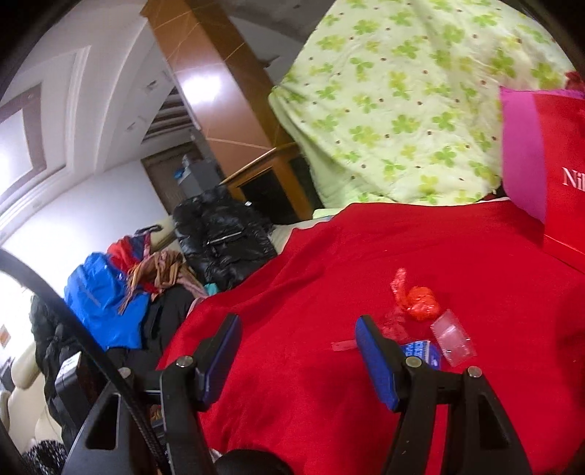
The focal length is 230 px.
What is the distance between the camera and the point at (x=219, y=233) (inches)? 36.1 inches.
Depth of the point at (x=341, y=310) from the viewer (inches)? 20.2 inches.
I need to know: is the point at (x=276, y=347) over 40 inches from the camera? No.
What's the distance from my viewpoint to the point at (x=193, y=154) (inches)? 176.4 inches.
